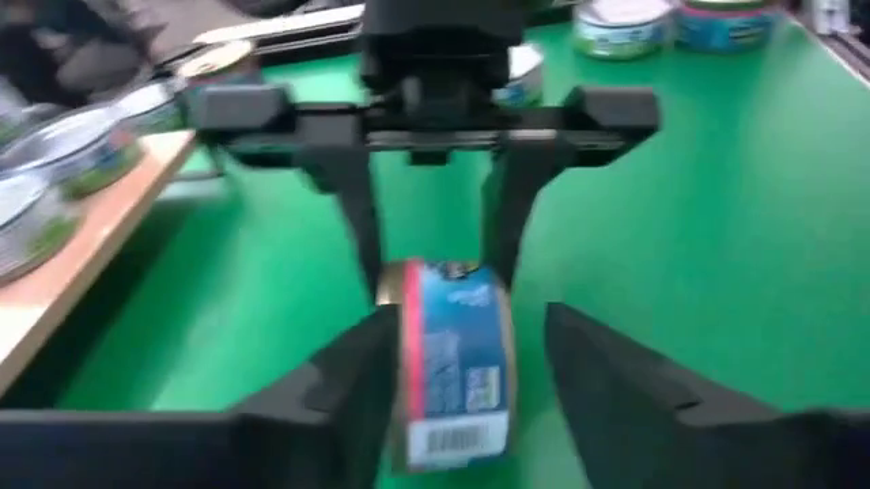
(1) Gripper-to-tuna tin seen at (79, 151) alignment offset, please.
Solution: left by 10.5 in and up by 0.6 in
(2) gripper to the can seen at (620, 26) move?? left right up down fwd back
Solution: right by 5.9 in, up by 4.2 in and forward by 13.1 in
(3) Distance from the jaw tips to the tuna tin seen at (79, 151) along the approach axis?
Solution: approximately 8.6 in
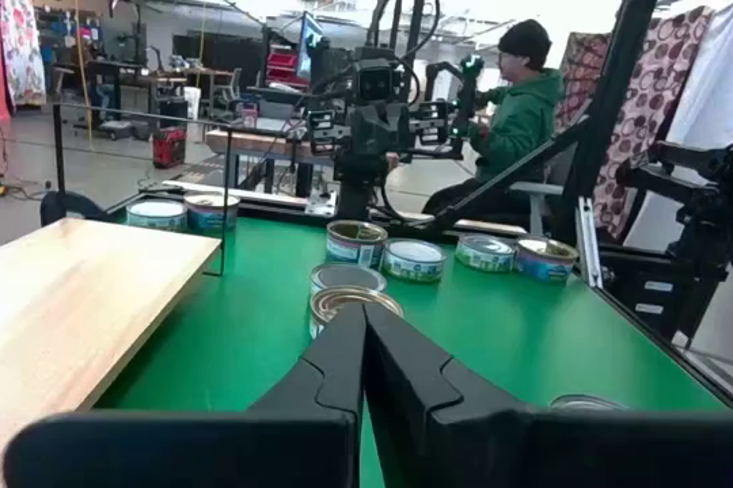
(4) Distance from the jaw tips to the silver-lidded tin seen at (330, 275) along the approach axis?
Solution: approximately 14.6 in
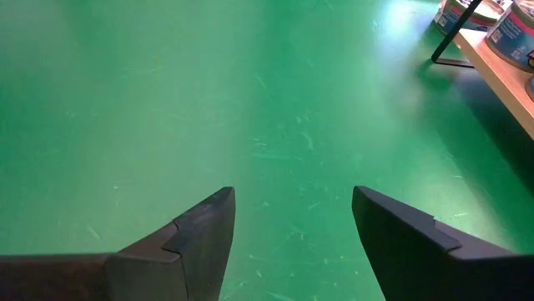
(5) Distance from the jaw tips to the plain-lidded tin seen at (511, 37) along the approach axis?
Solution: approximately 8.6 in
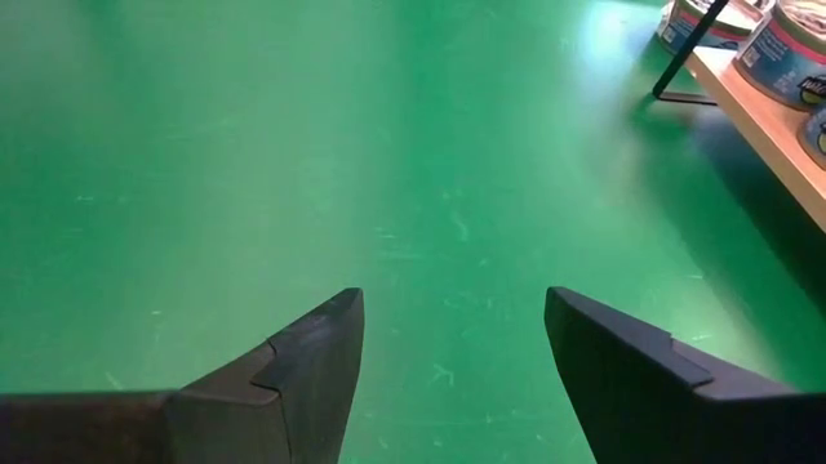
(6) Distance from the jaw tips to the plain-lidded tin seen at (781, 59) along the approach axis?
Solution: approximately 8.3 in
